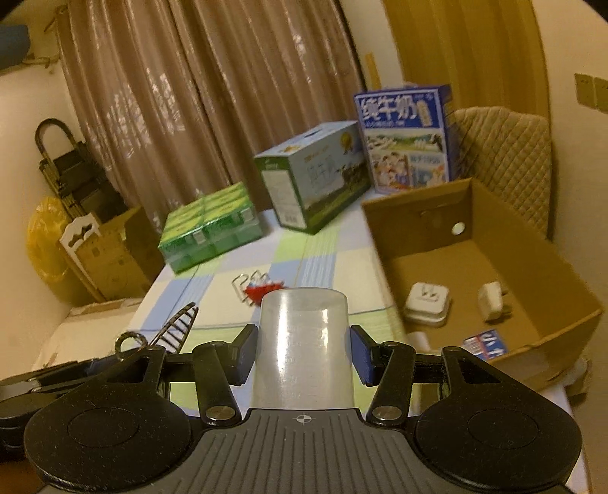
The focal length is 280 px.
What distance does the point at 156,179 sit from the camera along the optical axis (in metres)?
1.668

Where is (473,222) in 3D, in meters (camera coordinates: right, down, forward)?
(0.318, -0.076, 0.464)

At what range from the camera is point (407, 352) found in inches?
3.44

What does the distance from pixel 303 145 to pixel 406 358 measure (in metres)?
0.595

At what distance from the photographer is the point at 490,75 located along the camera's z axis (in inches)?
20.85

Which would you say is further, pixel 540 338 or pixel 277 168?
pixel 277 168

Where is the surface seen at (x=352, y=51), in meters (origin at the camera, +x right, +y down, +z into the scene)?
(0.246, -1.075, 1.139)

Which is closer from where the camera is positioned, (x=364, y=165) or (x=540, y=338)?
(x=540, y=338)

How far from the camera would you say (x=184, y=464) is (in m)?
0.040

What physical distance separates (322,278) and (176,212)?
0.559 meters

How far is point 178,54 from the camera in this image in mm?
1167

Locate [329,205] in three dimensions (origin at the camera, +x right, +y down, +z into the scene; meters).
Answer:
(0.062, -0.143, 0.688)

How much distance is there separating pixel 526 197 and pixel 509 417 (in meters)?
0.893

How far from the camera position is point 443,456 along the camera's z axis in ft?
0.133

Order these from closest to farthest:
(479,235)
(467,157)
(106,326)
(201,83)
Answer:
1. (479,235)
2. (467,157)
3. (106,326)
4. (201,83)

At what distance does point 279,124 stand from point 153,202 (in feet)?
3.420

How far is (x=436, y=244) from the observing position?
49.5 centimetres

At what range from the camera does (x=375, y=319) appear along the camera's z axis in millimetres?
424

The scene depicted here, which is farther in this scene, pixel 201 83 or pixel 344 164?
pixel 201 83

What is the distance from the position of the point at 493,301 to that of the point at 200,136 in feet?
5.554

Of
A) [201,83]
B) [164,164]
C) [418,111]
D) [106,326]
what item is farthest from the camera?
[164,164]

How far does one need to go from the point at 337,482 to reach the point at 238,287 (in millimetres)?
574

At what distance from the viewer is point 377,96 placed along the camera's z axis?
0.561m
